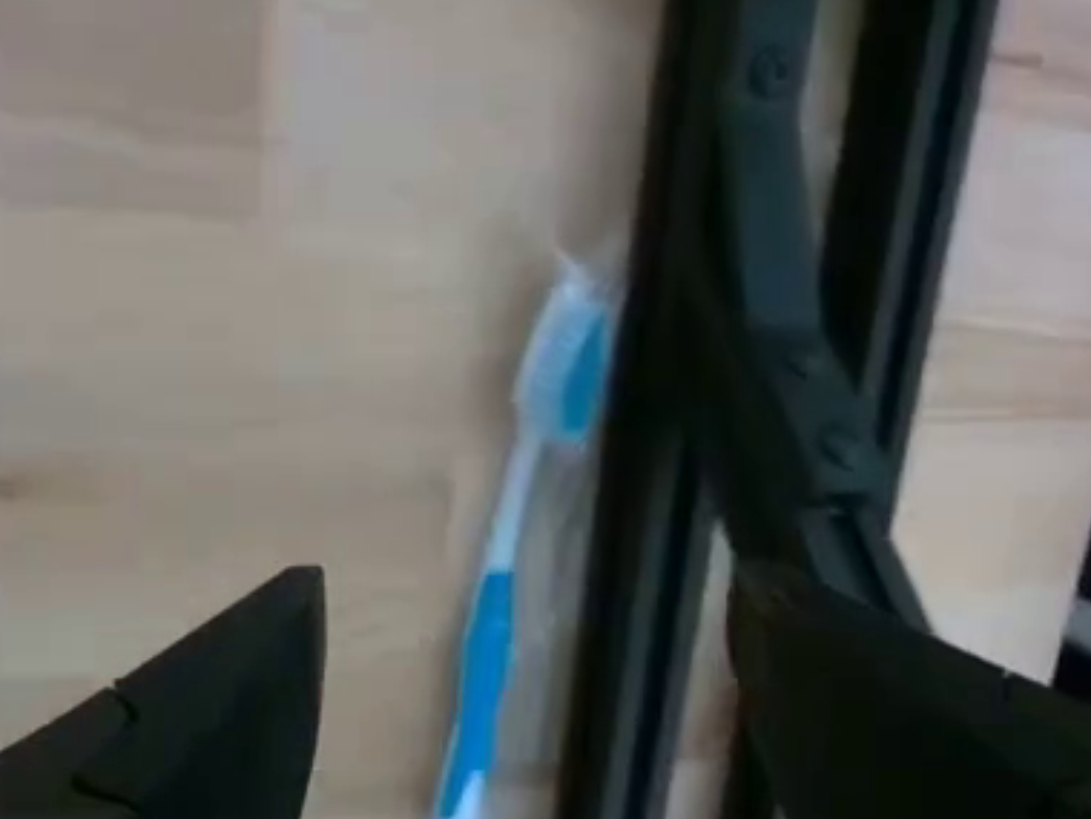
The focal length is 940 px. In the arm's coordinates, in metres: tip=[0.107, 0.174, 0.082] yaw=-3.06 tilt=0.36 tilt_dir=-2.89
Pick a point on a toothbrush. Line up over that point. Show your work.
Toothbrush: at (567, 346)
Spot straight below the gripper: (349, 417)
Error right in the image ≈ 0.045 m
Error up in the image ≈ 0.013 m
Image right, in the arm's axes = (cos(yaw), sin(yaw)) = (cos(-3.06), sin(-3.06)) = (-0.997, -0.082)
Image up, in the arm's axes = (-sin(yaw), cos(yaw)) = (0.082, -0.997)
Move = error right × image right + error up × image up = 0.045 × (-0.997, -0.082) + 0.013 × (0.082, -0.997) = (-0.044, -0.017) m
New position = tip + move = (0.107, 0.174) + (-0.044, -0.017) = (0.063, 0.157) m
Length of the move = √((-0.044)² + (-0.017)²) = 0.047 m
Lined up before moving (within 0.02 m)? 0.047 ≥ 0.02, so no
